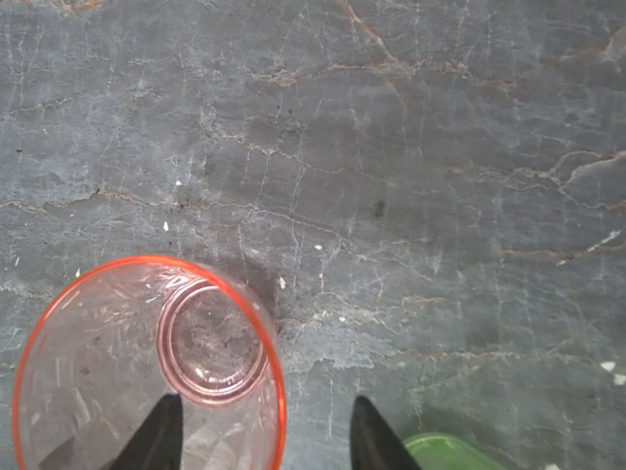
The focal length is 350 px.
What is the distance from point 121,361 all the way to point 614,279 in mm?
259

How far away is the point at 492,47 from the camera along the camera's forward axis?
0.201m

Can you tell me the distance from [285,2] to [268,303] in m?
0.162

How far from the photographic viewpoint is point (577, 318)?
0.197 metres

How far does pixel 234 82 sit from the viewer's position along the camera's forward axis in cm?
19.6

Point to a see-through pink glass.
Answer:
[109, 357]

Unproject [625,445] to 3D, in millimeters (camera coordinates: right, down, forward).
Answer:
(146, 92, 195)

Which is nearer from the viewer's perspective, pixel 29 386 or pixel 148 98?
pixel 29 386

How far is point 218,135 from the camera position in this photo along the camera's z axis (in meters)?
0.195

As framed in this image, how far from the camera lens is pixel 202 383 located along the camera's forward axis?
189mm

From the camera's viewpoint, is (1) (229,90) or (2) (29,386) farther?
(1) (229,90)

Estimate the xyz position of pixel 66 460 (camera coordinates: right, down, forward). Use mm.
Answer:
(-83, 70, 113)

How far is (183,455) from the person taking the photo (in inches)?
7.10

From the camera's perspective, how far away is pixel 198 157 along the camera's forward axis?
0.636ft

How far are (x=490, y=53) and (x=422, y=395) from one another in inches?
6.83

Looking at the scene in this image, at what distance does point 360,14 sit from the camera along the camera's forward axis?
0.200 meters

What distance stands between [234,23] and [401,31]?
96 millimetres
